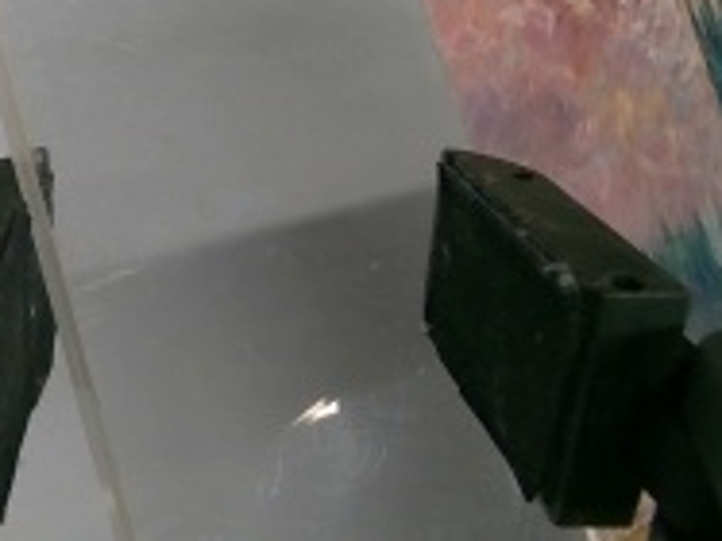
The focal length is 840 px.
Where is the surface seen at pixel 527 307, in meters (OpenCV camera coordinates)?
(0.016, 0.003, 0.087)

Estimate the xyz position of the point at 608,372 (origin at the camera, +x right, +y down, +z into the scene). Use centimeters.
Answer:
(2.2, 0.9, 8.2)

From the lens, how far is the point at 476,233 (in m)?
0.095

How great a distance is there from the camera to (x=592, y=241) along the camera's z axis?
0.088m

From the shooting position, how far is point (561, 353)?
83mm

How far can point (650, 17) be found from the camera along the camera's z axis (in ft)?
0.516

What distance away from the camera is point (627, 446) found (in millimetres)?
86

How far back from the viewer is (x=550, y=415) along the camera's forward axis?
0.085 meters

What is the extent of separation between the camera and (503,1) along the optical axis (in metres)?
0.130

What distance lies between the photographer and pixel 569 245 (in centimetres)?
8.6

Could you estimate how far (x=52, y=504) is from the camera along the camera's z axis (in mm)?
167
